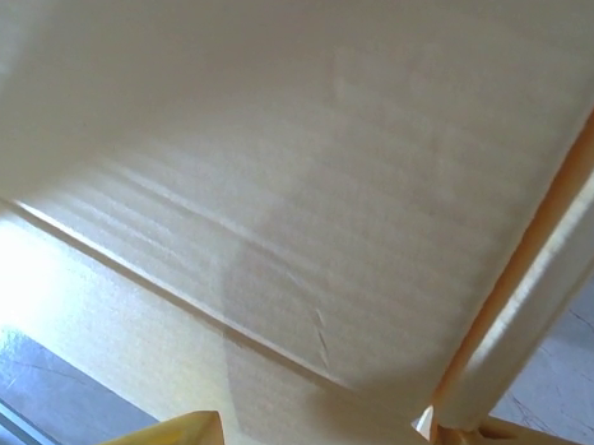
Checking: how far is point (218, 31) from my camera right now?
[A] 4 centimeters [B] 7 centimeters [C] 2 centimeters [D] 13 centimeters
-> [B]
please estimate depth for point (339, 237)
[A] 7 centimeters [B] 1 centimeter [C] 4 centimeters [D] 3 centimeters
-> [A]
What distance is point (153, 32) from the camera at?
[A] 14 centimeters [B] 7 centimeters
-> [B]
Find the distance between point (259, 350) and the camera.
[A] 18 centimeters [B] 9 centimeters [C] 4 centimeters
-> [B]
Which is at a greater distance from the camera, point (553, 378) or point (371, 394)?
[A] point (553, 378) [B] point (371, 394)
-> [A]
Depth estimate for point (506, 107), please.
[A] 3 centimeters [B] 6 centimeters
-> [B]
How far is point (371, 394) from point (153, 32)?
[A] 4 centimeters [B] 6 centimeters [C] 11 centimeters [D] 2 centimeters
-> [B]
